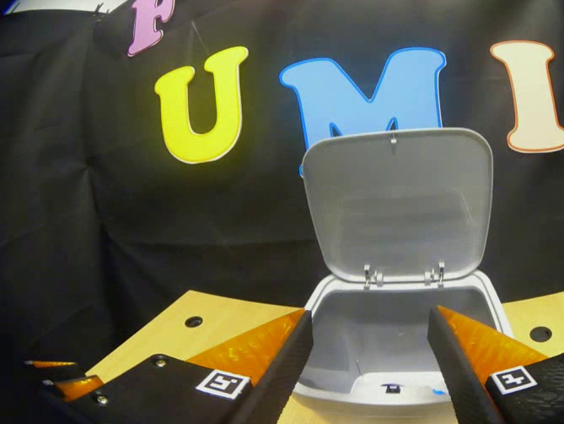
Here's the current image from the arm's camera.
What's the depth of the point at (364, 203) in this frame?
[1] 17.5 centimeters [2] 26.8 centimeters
2
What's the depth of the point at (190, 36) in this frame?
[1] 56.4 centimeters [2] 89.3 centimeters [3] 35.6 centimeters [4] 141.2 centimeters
1
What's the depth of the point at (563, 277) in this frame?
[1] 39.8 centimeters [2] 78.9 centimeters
1
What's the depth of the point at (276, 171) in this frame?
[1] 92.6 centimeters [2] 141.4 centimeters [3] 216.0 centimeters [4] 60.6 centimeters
4
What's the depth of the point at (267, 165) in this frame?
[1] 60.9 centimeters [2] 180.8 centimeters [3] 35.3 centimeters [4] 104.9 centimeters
1
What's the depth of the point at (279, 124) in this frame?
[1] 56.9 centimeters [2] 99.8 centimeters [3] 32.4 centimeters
1
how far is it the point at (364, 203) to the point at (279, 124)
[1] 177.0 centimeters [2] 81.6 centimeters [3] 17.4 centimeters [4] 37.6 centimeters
4
